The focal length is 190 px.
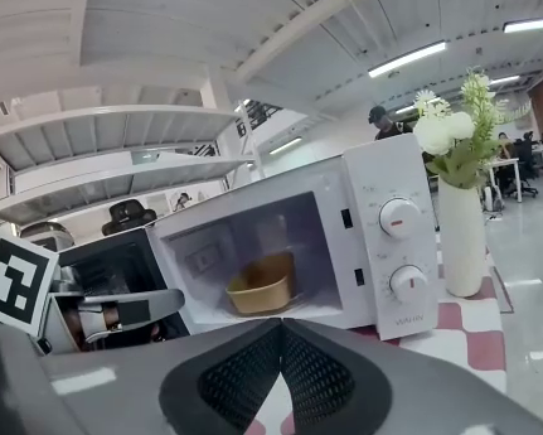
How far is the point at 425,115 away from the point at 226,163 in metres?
1.527

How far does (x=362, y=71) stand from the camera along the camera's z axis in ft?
9.274

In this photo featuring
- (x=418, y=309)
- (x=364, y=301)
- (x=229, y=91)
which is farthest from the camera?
(x=229, y=91)

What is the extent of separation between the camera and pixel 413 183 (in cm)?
15.8

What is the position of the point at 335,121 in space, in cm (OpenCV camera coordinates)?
(158.1, -243.4, 438.9)

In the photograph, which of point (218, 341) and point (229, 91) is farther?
point (229, 91)

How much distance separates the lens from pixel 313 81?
303.5 centimetres

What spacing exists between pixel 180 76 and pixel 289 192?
2497 mm

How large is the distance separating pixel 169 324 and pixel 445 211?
49.0 centimetres

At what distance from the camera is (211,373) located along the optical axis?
0.177 ft

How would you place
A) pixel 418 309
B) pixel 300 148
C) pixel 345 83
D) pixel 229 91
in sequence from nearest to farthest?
pixel 418 309, pixel 229 91, pixel 345 83, pixel 300 148

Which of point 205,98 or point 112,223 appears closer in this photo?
point 112,223

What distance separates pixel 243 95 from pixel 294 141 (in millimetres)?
2675

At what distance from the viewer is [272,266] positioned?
422 millimetres

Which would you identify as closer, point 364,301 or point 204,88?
point 364,301

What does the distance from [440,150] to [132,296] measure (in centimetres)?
36.8

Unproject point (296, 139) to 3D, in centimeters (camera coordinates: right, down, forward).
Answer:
(66.4, -213.4, 498.0)

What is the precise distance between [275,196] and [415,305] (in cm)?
21.6

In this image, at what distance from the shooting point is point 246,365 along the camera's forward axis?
0.227 ft

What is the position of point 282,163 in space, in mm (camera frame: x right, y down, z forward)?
(308, -1527, 5264)

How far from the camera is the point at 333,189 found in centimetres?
21.5

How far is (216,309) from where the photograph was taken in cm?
36.6

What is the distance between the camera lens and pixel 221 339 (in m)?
0.075
